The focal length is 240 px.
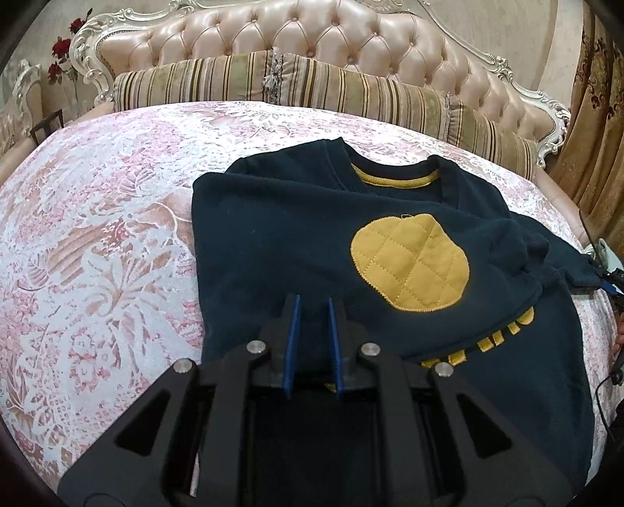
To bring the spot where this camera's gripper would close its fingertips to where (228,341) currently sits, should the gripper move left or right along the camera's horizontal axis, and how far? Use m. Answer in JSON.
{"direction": "left", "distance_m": 0.042}

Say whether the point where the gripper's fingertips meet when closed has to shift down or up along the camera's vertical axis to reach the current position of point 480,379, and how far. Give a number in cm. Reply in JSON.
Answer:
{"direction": "down", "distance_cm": 5.1}

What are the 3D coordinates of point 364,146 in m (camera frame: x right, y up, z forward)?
(0.064, 0.126, 0.290)

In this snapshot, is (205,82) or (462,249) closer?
(462,249)

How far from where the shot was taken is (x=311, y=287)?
130mm

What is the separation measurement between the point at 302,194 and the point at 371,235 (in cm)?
5.6

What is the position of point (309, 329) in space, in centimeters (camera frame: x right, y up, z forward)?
(-0.3, -4.3, 11.6)

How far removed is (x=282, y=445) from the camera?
0.272 feet

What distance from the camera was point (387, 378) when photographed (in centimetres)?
6.2

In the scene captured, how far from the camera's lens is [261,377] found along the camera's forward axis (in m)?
0.067

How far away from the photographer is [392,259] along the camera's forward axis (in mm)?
149

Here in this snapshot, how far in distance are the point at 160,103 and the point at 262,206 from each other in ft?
2.033

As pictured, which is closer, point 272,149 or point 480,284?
point 480,284

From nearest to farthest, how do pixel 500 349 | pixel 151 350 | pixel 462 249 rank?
pixel 151 350 → pixel 500 349 → pixel 462 249

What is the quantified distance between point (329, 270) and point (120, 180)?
226mm

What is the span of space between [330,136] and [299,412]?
298mm

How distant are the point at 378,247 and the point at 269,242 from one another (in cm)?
7.0

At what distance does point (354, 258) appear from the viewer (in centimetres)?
14.6

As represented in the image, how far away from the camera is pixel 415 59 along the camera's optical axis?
573 mm

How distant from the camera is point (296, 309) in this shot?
0.349ft

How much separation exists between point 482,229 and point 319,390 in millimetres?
187

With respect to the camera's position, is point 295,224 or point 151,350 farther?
point 295,224

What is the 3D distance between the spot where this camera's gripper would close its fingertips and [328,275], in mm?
19

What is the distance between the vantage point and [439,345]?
11.3 centimetres

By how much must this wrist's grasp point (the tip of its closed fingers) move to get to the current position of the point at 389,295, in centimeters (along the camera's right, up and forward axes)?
(4.4, 0.5, 0.3)

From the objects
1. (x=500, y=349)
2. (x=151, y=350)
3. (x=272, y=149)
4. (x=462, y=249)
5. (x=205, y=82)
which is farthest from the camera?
(x=205, y=82)

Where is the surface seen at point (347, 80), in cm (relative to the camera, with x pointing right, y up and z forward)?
(8.5, 43.6, 52.8)
